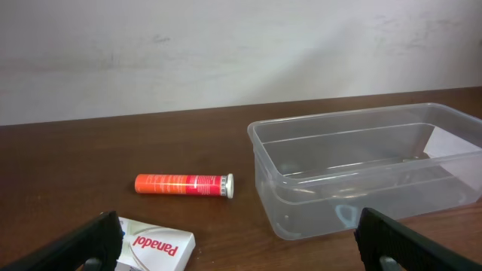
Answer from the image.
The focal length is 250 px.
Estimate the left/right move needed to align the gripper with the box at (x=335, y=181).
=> Around 9.5 centimetres to the right.
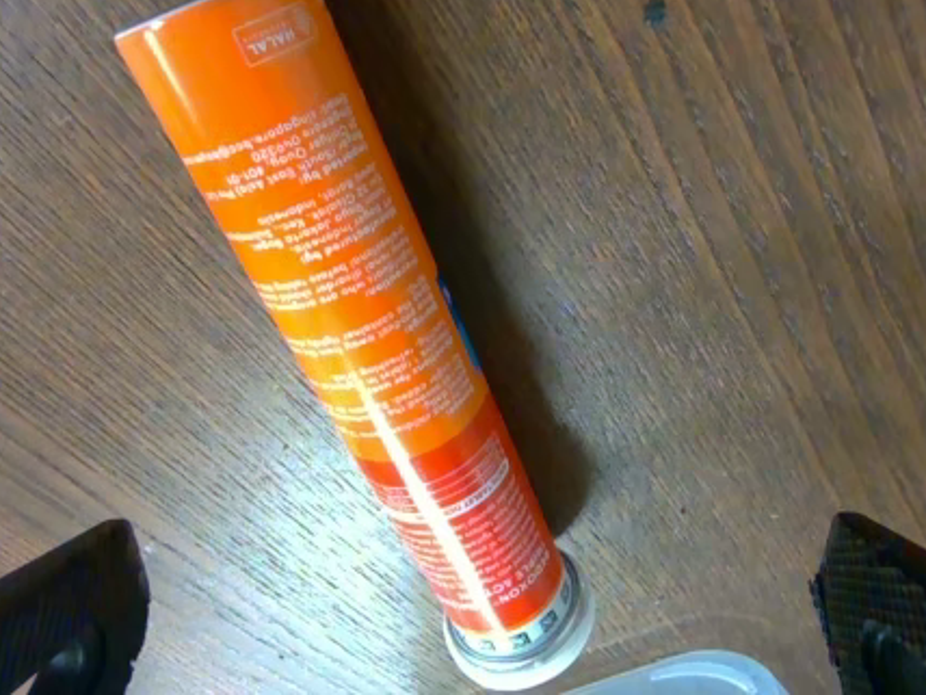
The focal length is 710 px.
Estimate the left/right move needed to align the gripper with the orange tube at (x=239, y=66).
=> Around 3.0 centimetres to the left.
